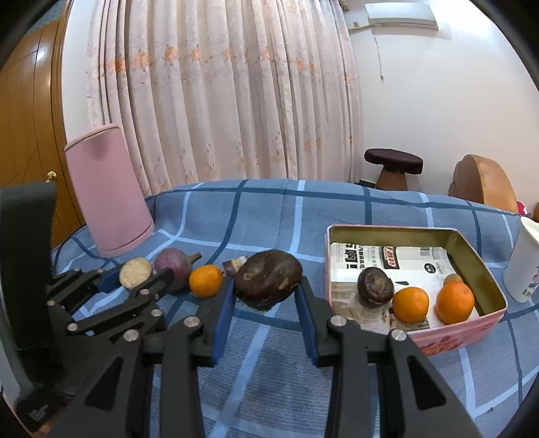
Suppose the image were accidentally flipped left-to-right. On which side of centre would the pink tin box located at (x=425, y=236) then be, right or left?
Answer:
Left
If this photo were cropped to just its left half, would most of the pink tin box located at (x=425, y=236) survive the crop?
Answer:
No
